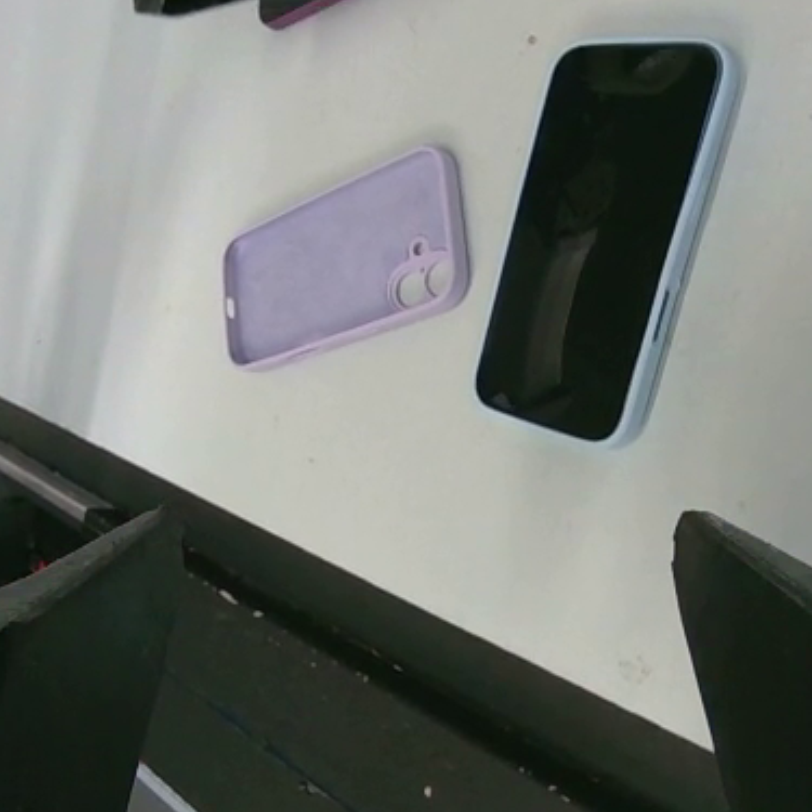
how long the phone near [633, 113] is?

roughly 5.7 inches

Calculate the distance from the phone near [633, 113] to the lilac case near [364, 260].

roughly 5.7 inches

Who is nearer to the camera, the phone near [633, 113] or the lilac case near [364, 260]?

the phone

